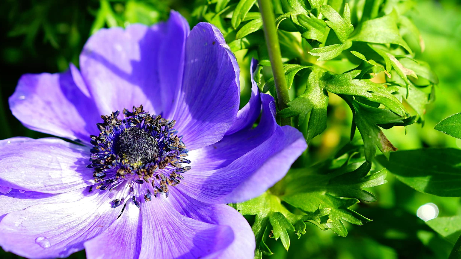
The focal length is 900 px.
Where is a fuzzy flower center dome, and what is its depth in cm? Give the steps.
Pixel: (136, 157)
Endpoints: (90, 168), (183, 144)
Apparent size = √((183 - 90)² + (168 - 144)²) = 96 px
Real size ≈ 2.2 cm
Depth = focal length × real size / apparent size = 900 × 2.2 / 96 = 20.6 cm
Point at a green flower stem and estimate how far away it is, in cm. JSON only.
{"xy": [271, 40], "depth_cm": 17.4}
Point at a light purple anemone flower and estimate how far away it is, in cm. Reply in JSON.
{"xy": [137, 169], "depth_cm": 20.7}
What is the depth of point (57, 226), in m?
0.19
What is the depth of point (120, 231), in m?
0.20
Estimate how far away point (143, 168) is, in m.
0.21
